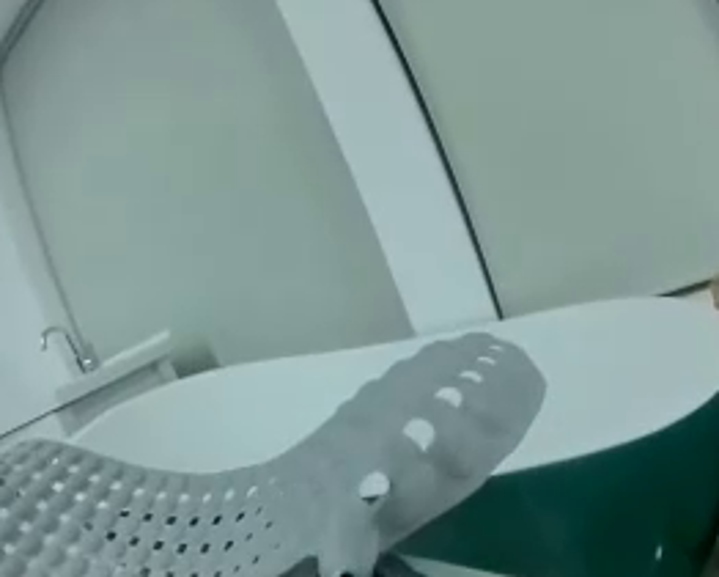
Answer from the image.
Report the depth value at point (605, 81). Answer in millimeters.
873 millimeters
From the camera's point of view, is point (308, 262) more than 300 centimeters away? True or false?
False
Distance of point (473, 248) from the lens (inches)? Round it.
37 inches
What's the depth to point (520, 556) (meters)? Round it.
0.38 meters
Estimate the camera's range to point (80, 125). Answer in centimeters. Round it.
149 centimeters
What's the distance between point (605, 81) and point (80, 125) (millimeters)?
1820 millimeters
